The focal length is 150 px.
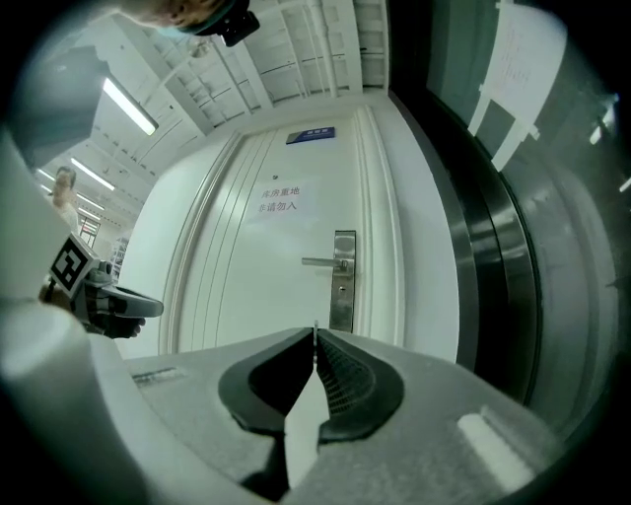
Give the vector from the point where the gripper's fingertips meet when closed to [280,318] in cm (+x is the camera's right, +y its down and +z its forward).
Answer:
(-11.1, 16.3, 34.9)

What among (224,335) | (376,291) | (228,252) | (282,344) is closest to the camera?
(282,344)

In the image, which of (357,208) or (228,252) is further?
(228,252)

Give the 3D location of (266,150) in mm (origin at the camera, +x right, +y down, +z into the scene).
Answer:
(-317, -646, 811)

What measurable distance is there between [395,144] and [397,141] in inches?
1.30

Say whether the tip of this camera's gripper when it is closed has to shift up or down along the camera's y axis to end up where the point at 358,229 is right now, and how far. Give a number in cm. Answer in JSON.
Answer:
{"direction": "up", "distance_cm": 13.0}

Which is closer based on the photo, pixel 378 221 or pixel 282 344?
pixel 282 344

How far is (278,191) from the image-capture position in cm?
64.5

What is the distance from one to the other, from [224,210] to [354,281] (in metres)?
0.73

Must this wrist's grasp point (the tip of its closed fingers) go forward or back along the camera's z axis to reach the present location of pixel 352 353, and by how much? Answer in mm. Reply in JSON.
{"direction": "back", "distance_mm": 38}

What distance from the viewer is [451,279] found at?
34.2 centimetres

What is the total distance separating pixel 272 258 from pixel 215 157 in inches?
41.39

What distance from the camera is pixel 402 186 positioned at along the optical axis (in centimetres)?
47.4

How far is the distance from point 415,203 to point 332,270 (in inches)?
14.44

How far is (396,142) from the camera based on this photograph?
561 millimetres

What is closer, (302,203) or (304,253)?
(304,253)

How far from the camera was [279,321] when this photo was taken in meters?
0.45

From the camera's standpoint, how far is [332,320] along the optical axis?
0.41m

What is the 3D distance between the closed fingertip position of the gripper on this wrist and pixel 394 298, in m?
0.33

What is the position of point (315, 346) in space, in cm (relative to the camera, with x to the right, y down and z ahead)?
(0.0, 7.1, 10.0)

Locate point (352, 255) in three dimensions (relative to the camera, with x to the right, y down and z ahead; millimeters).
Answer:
(113, 13, 462)

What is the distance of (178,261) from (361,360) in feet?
3.03

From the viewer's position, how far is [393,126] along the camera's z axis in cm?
61.3

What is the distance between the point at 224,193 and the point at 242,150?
433mm

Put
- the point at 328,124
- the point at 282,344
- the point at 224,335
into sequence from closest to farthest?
the point at 282,344, the point at 224,335, the point at 328,124

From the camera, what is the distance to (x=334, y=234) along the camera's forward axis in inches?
20.06

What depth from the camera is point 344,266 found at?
45.3 cm
